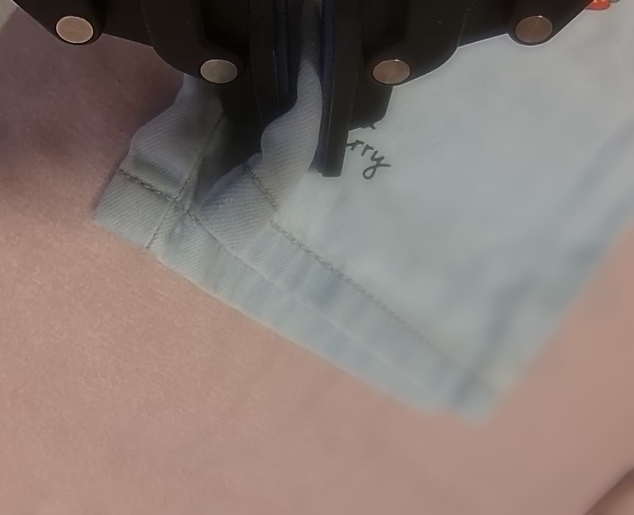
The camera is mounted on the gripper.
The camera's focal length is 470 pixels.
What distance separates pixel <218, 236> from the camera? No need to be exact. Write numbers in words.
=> Eleven centimetres
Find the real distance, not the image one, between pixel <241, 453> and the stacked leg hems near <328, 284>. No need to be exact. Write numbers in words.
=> Seven centimetres
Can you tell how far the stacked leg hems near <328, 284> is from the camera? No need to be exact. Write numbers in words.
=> Fourteen centimetres
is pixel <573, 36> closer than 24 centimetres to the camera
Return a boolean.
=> True
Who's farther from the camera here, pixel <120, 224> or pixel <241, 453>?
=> Pixel <241, 453>
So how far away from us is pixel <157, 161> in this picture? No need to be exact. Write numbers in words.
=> Ten centimetres
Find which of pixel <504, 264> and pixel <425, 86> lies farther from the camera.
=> Pixel <504, 264>
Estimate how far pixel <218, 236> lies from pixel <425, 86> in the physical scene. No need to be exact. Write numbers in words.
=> Seven centimetres
